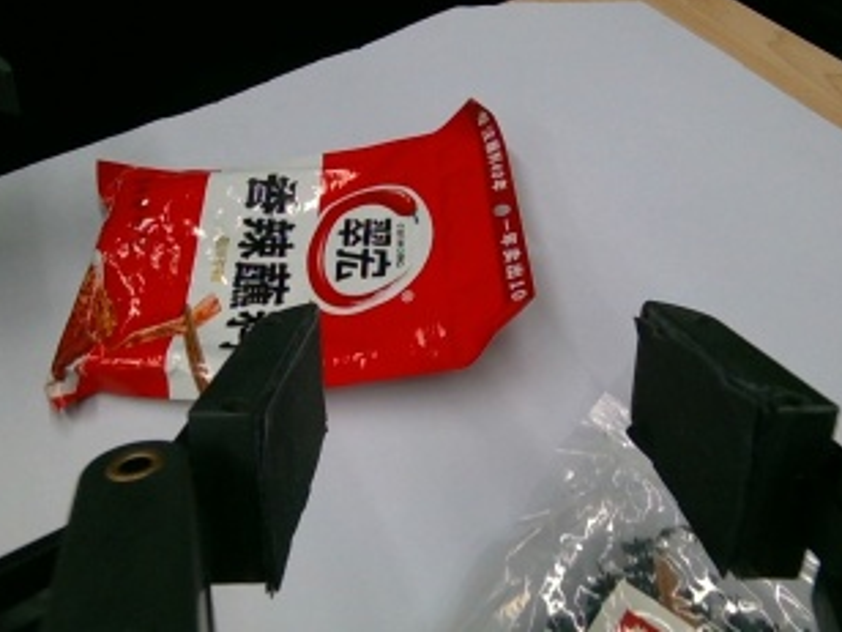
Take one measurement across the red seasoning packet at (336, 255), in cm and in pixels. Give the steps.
Real size ≈ 20.3 cm
Edge pixels: (76, 299), (520, 224)
Size in the image = √((520 - 76)² + (299 - 224)²) = 450 px
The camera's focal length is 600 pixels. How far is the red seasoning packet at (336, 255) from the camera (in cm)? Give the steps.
Distance from the camera = focal length · real size / size in the image = 600 · 20.3 / 450 = 27.1 cm
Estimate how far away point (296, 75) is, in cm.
39.3
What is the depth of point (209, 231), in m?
0.297
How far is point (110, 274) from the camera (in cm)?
27.5
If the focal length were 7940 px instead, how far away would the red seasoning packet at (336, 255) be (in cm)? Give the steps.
Distance from the camera = focal length · real size / size in the image = 7940 · 20.3 / 450 = 358.2 cm
